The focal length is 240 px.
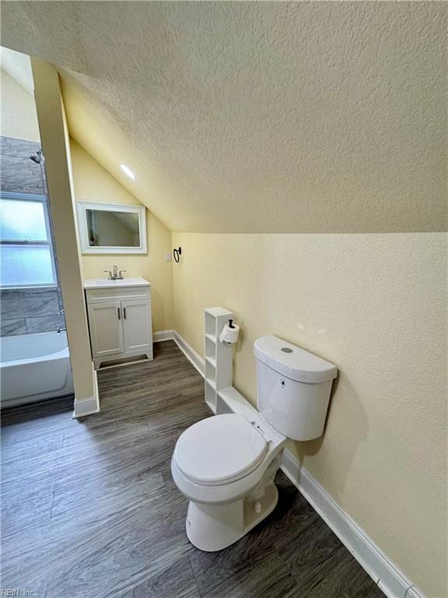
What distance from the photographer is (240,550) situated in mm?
1099

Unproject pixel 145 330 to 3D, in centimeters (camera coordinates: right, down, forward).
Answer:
(-88, 36, 270)

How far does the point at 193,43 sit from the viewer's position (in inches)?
27.8

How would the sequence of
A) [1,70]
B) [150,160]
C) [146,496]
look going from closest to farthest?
[146,496], [150,160], [1,70]

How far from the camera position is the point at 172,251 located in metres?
3.09

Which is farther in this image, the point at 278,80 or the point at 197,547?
the point at 197,547

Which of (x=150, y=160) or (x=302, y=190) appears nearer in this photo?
(x=302, y=190)

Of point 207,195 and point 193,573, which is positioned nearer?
point 193,573

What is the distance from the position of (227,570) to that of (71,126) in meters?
3.23

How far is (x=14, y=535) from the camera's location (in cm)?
113

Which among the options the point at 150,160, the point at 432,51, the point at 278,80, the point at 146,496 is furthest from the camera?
the point at 150,160

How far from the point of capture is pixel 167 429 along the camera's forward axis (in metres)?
1.77

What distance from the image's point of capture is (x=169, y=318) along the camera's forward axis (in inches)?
130

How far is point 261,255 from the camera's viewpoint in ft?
4.85

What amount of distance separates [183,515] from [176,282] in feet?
7.64

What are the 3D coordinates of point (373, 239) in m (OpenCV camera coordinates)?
(0.57, -0.23, 0.91)

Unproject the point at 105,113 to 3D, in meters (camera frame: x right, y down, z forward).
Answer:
(-0.72, -1.12, 1.45)

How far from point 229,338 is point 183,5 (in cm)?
148

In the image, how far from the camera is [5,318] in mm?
2424

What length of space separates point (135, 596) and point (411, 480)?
1160 millimetres

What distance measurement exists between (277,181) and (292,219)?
21cm

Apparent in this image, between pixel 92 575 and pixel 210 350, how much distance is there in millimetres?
1310

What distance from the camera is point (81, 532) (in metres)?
1.14
